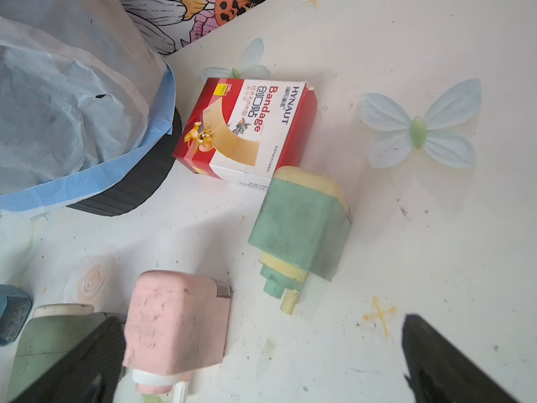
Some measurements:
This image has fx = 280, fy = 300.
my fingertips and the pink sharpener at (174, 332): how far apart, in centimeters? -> About 13.5 centimetres.
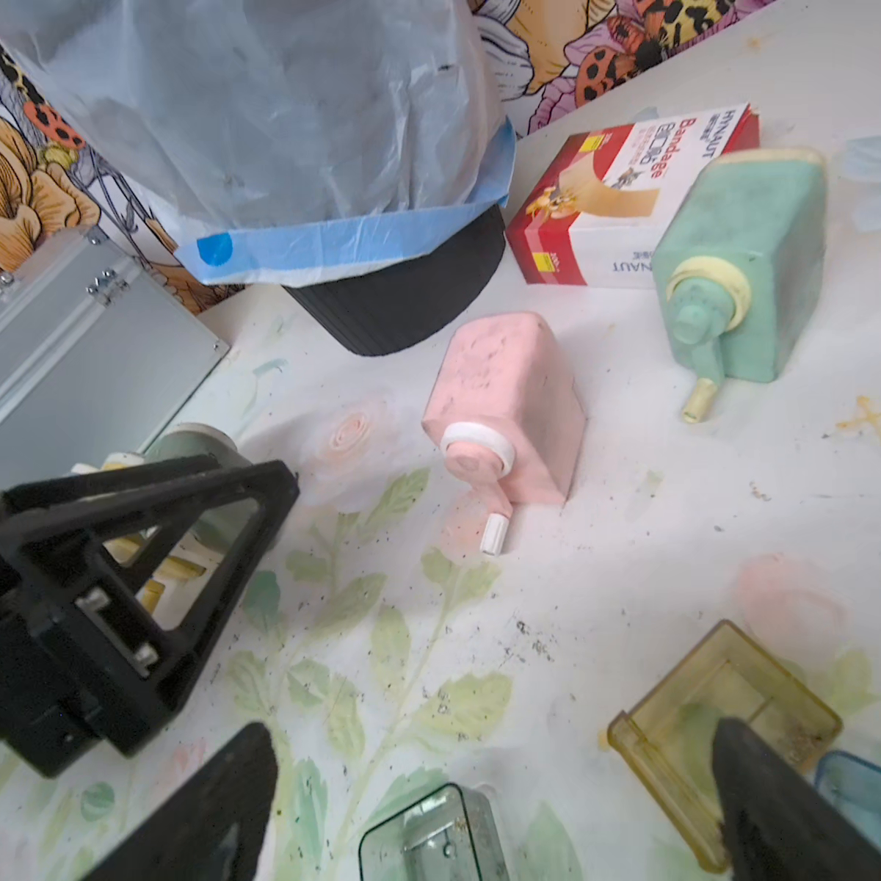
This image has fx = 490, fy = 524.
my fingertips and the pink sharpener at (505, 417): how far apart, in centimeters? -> About 13.6 centimetres.
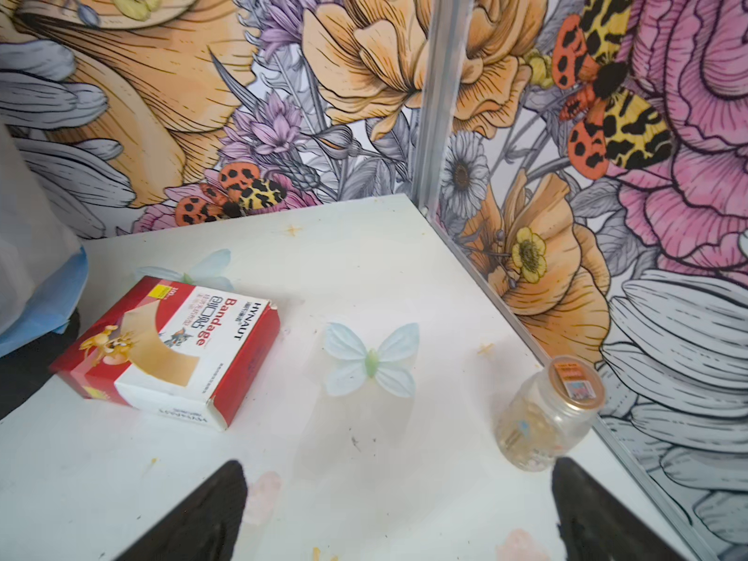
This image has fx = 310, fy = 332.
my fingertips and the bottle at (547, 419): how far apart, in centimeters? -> About 16.1 centimetres.
